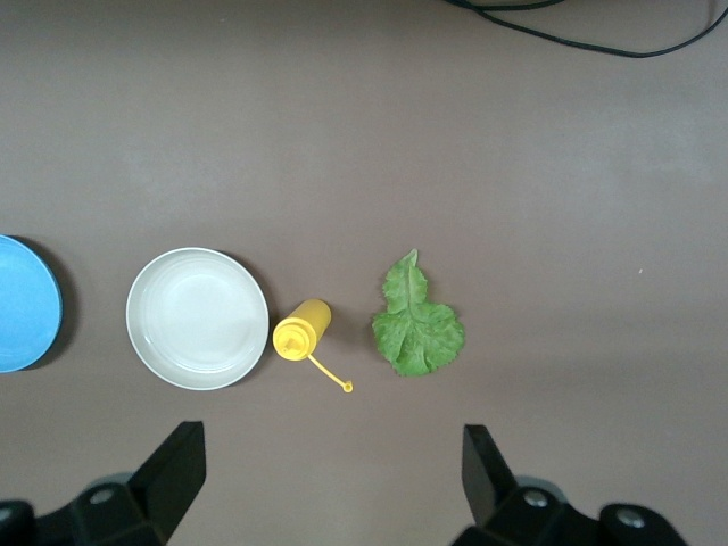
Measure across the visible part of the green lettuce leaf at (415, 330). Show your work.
Actual size ~ 13.7 cm
Edges: (385, 281), (438, 367)
Size in the image = sqrt((438 - 385)**2 + (367 - 281)**2) = 101 px
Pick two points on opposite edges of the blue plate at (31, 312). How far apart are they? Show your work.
Actual size ~ 15.8 cm
Edges: (30, 250), (30, 364)
Size in the image = 364 - 250 = 114 px
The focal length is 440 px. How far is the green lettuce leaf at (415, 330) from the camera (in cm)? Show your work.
Distance = focal length * actual size / size in the image = 440 * 13.7 / 101 = 59.7 cm
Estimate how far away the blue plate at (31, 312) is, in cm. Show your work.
Distance = focal length * actual size / size in the image = 440 * 15.8 / 114 = 61.0 cm
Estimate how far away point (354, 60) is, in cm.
57.1
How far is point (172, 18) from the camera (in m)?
0.58
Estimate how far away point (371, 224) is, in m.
0.60
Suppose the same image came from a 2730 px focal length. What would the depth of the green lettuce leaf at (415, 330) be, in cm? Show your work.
Distance = focal length * actual size / size in the image = 2730 * 13.7 / 101 = 370.3 cm
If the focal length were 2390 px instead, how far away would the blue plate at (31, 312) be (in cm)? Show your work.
Distance = focal length * actual size / size in the image = 2390 * 15.8 / 114 = 331.2 cm
